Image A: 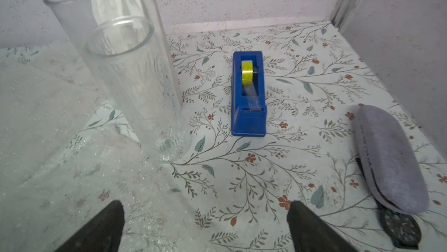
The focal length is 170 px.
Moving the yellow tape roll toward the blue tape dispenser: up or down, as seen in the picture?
Down
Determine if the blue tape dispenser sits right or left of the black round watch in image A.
Left
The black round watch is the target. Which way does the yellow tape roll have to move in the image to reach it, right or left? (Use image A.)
Right
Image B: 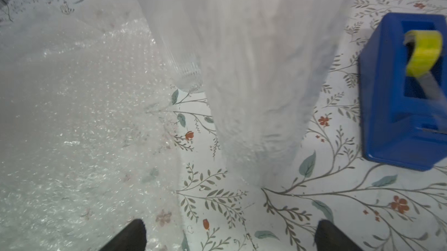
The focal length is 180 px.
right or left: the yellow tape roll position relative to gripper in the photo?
Right
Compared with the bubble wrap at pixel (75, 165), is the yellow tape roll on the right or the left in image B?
Right
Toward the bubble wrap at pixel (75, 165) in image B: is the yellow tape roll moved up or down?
Down
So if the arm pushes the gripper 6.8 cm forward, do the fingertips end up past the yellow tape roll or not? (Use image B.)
No
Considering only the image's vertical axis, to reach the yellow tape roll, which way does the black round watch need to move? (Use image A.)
Up
